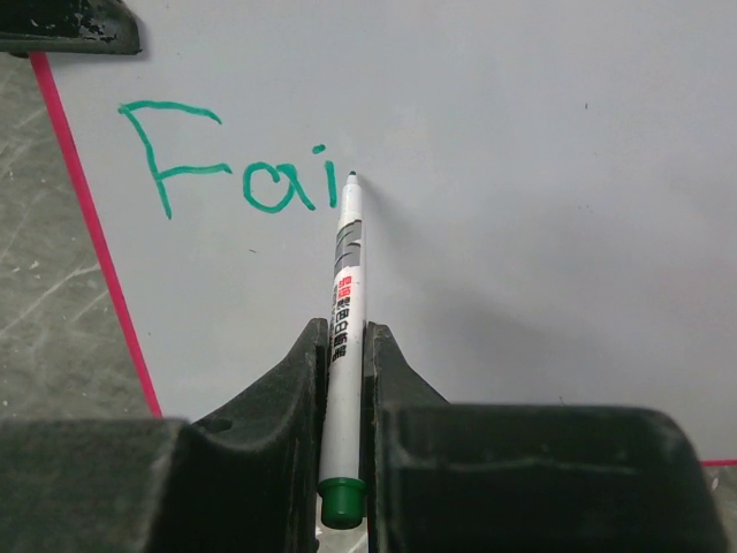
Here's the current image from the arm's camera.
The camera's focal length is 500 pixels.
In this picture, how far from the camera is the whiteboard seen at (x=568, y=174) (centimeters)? ~21.2 cm
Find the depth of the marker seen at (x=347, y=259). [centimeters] ~15.6 cm
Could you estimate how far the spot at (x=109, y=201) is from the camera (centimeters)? ~21.1 cm
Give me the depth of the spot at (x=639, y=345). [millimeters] ~271 mm
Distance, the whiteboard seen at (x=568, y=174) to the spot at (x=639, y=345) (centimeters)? ~11.9 cm
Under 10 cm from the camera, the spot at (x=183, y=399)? No
